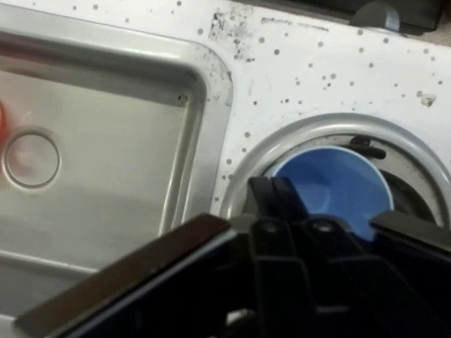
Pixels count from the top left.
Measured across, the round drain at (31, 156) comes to 4.1 centimeters.
